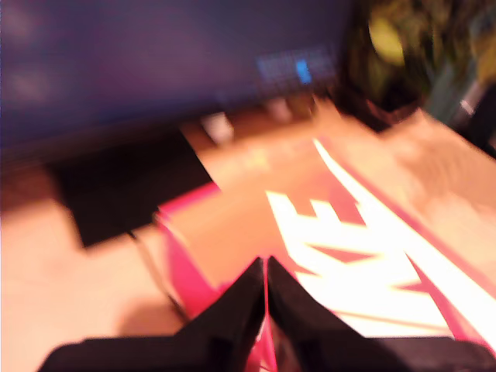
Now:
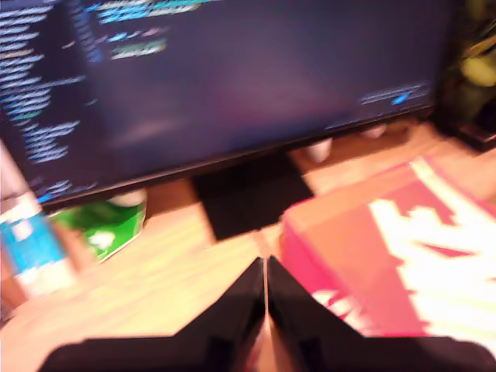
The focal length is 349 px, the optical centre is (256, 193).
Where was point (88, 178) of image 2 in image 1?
out of view
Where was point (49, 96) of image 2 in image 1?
out of view
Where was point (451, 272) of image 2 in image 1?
[350, 278]
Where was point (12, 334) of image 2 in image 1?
out of view
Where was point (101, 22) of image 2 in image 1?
out of view
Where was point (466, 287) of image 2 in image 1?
[365, 294]
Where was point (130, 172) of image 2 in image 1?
out of view
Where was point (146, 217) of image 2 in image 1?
out of view
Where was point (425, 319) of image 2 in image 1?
hidden
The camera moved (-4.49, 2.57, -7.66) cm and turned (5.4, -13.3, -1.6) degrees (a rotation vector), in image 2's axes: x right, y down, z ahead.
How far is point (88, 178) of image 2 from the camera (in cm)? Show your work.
Match in image 1: out of view, so can't triangulate
Depth by eye ≈ 39.3 cm
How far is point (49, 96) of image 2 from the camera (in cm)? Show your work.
Match in image 1: out of view, so can't triangulate
Depth by eye ≈ 32.7 cm
